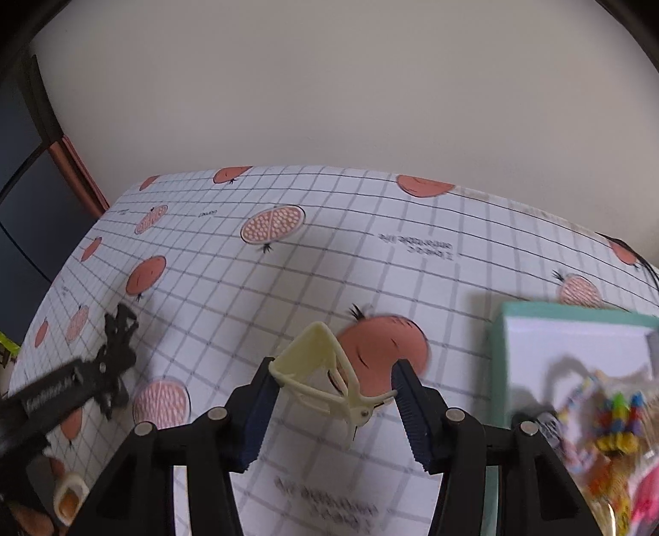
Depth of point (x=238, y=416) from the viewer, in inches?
2.8 inches.

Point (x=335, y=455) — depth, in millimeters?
125 millimeters.

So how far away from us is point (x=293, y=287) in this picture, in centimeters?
21.1 centimeters.

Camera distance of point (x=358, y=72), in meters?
0.265 meters.

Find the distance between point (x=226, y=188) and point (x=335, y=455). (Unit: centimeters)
35.3 centimeters.

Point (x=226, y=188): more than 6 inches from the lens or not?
Yes.

